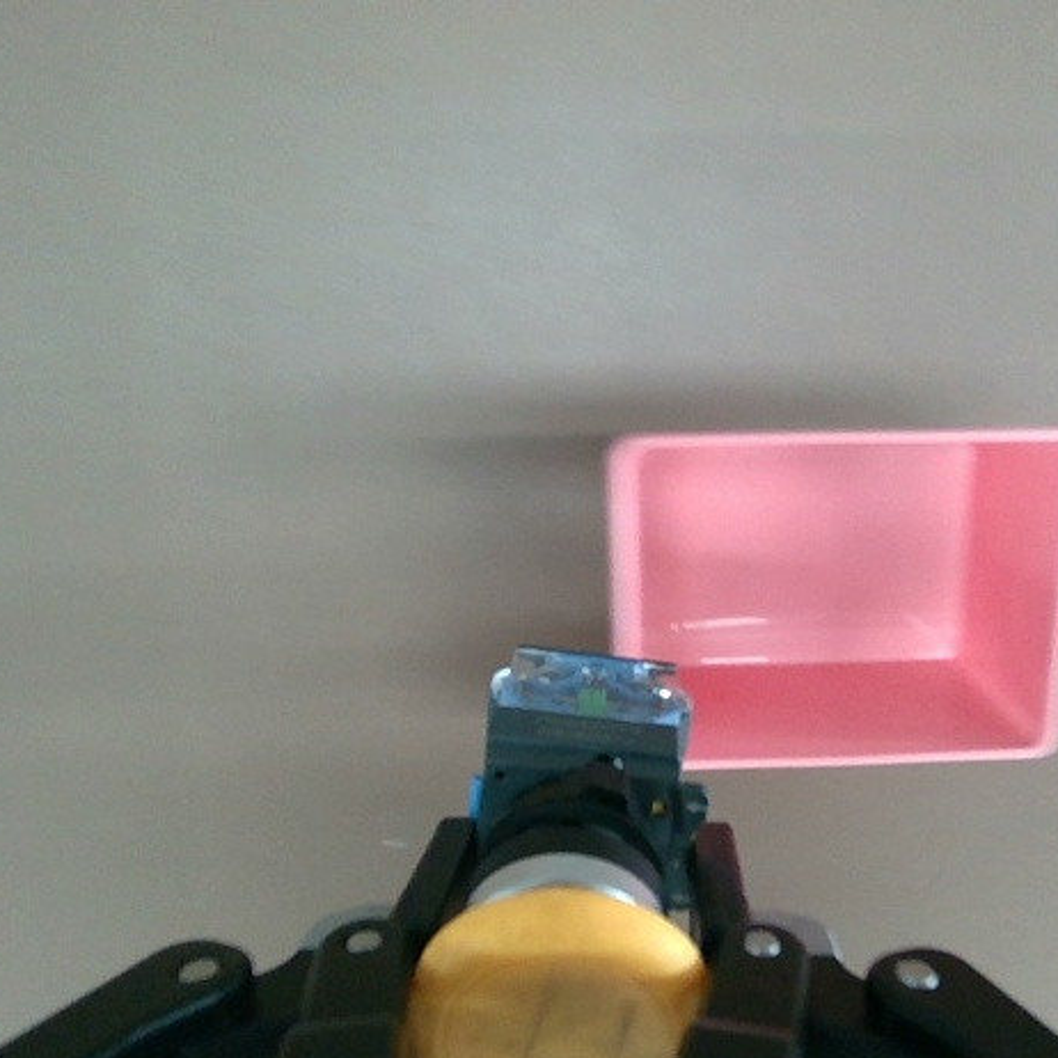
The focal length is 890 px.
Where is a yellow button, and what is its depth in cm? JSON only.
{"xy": [548, 995], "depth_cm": 10.8}
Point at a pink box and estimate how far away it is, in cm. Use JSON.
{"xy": [855, 594], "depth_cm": 35.5}
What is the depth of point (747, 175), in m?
0.318
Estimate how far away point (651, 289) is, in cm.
32.5
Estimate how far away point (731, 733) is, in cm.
31.2
